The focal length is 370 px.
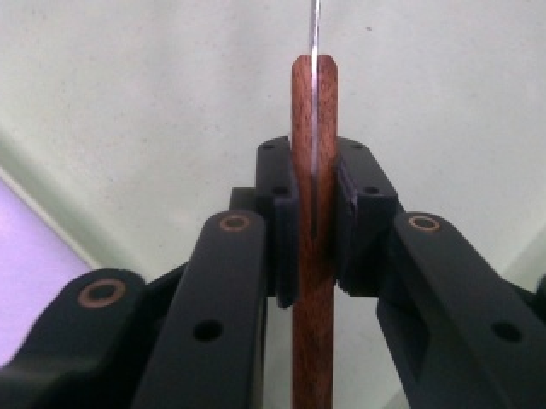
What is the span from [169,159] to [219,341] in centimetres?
9.0

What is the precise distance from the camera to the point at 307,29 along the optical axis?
139 millimetres

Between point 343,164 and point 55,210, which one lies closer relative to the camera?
point 343,164

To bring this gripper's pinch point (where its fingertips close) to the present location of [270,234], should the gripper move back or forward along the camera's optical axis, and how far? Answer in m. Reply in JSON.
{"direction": "back", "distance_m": 0.024}

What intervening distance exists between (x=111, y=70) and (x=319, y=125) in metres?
0.080

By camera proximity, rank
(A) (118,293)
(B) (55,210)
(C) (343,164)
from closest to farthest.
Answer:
(A) (118,293) < (C) (343,164) < (B) (55,210)

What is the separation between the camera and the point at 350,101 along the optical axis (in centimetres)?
14.0

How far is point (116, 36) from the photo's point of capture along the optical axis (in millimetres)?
130

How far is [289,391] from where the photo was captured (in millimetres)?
133

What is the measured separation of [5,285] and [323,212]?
0.361ft

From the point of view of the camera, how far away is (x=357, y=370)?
137mm

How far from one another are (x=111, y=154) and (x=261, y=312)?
92mm

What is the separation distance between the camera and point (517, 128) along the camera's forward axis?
5.85 inches

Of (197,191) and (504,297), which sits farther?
(197,191)

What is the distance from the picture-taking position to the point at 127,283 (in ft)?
0.221

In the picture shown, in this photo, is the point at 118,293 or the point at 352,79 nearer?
the point at 118,293

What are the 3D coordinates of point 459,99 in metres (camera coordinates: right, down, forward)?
(0.075, -0.042, 0.146)

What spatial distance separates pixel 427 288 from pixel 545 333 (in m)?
0.017

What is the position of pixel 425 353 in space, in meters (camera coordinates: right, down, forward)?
(0.027, 0.026, 0.064)

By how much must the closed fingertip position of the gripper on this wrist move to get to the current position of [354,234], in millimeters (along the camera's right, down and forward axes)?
(10, 11, -26)

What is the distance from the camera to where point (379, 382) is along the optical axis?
0.138 metres

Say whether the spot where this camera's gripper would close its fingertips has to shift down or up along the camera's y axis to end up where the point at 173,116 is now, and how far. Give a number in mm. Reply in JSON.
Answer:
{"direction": "up", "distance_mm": 26}

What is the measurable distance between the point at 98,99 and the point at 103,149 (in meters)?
0.017

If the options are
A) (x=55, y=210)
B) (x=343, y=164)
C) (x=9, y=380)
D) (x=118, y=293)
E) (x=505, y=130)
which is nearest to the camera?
(x=9, y=380)

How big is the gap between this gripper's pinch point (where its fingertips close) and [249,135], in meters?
0.037

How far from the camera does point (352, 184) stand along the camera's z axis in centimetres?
8.4

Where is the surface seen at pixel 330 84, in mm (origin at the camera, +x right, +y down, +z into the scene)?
(15, -32, 97)
